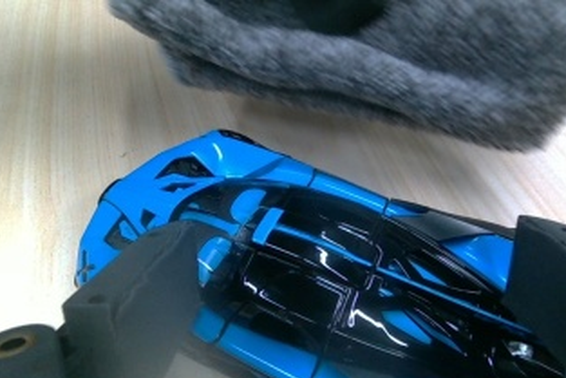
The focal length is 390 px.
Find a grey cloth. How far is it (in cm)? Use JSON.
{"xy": [469, 67], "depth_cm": 11.3}
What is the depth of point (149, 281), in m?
0.07
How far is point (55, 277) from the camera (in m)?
0.13
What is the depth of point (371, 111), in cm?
13.3
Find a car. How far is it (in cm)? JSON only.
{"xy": [353, 319], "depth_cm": 8.3}
